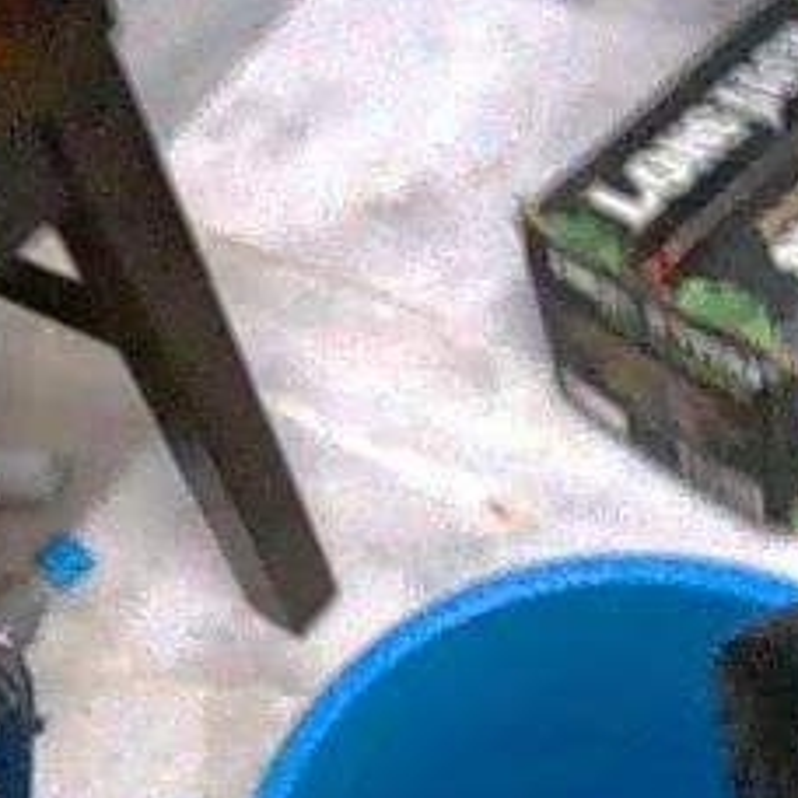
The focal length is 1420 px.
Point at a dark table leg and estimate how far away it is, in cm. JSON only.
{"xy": [127, 232], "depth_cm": 56.9}
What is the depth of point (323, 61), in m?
1.05
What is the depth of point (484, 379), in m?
0.88
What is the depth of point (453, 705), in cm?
57.1
